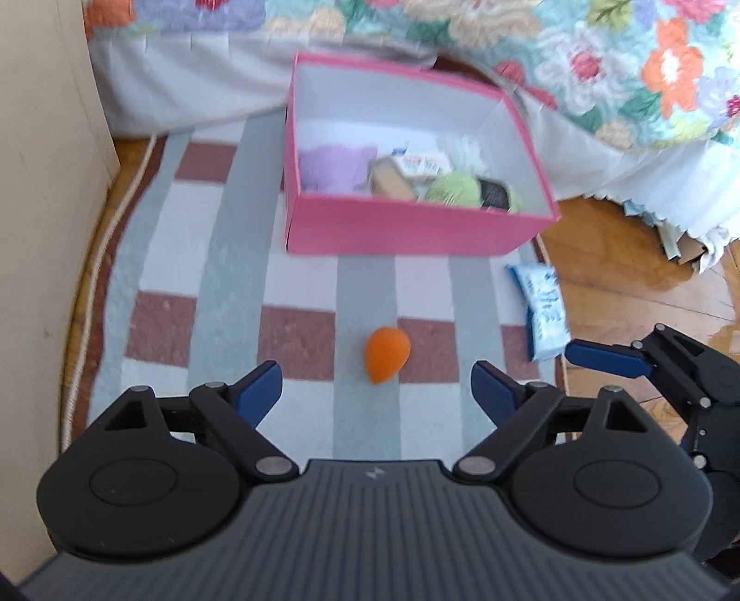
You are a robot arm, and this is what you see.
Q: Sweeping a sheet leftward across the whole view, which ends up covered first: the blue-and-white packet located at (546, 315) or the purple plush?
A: The blue-and-white packet.
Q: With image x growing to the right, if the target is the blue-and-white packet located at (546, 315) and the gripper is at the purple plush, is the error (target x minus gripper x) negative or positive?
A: Positive.
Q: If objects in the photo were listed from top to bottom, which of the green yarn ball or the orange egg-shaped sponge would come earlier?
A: The green yarn ball.
